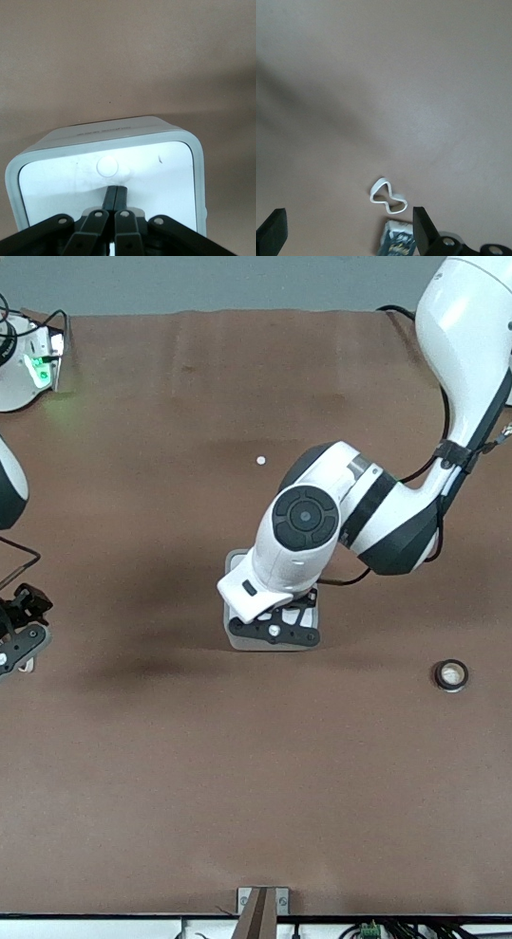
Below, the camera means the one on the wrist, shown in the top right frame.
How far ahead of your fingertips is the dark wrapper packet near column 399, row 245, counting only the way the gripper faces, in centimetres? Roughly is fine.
Approx. 14 centimetres.
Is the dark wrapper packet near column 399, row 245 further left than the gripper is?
No.
